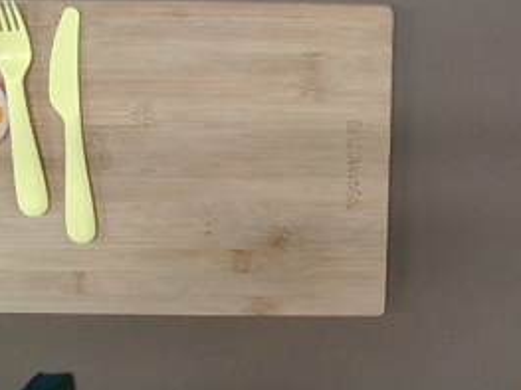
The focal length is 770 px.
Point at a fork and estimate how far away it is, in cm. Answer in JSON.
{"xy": [10, 32], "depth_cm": 54.0}
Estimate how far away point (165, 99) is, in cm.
55.6
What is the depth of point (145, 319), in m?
0.597
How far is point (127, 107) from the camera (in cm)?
55.7
